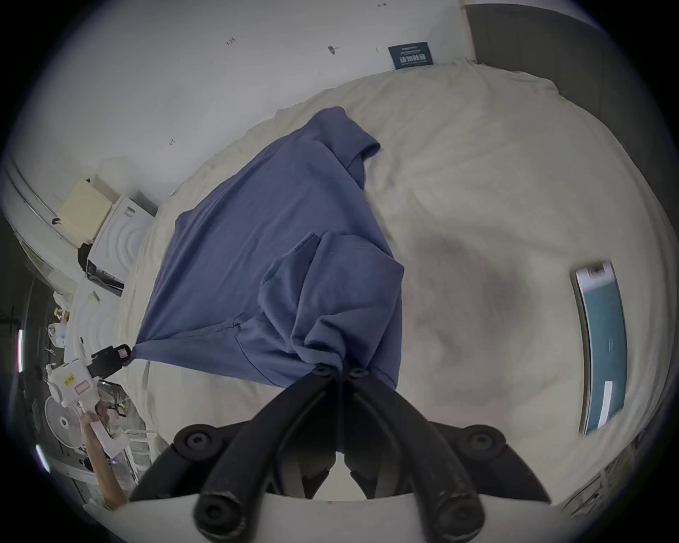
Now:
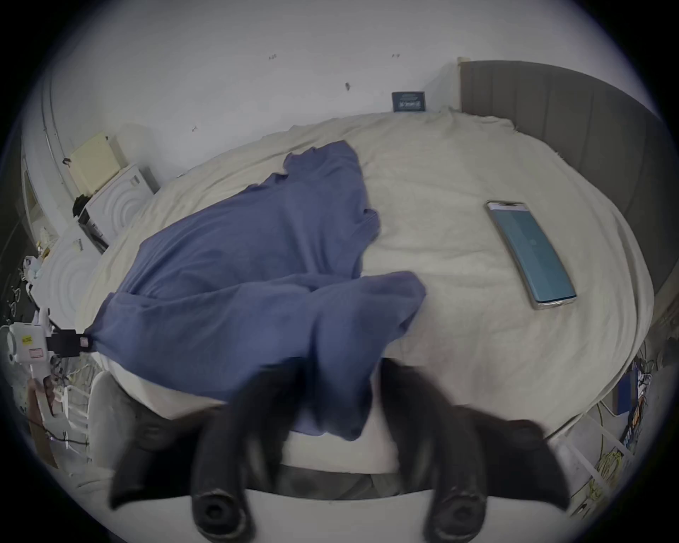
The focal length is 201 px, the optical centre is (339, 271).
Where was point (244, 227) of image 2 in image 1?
[243, 345]
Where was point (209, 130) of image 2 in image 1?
[189, 139]
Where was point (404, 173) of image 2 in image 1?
[458, 208]
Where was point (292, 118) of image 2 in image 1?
[276, 101]
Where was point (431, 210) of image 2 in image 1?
[507, 303]
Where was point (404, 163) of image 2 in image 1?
[452, 180]
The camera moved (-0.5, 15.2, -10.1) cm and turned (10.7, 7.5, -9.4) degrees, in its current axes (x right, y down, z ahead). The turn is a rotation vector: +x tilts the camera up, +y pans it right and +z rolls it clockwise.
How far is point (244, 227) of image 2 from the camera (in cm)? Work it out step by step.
Match in image 1: (243, 345)
Lens distortion: too large to triangulate
Depth by eye ≈ 25.7 cm
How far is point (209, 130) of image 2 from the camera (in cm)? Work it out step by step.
Match in image 1: (189, 139)
Lens distortion: too large to triangulate
Depth by eye ≈ 88.0 cm
